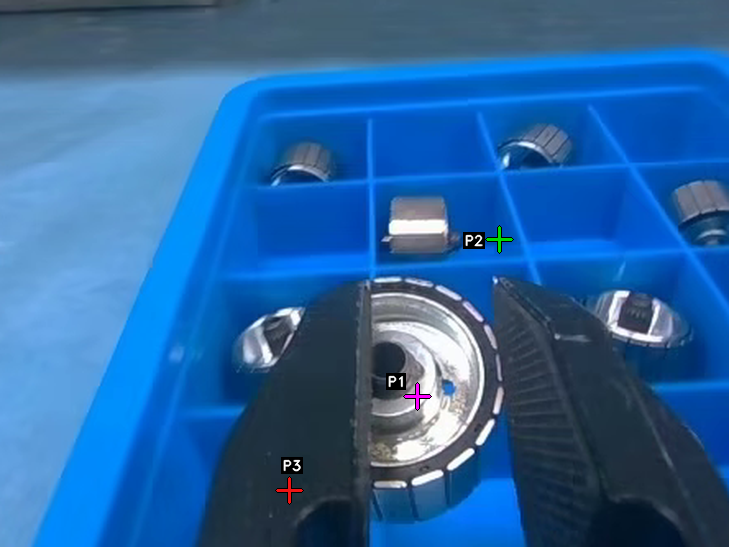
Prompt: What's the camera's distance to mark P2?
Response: 24.2 cm

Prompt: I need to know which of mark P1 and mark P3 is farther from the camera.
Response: mark P1

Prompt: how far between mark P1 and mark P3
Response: 4.0 cm

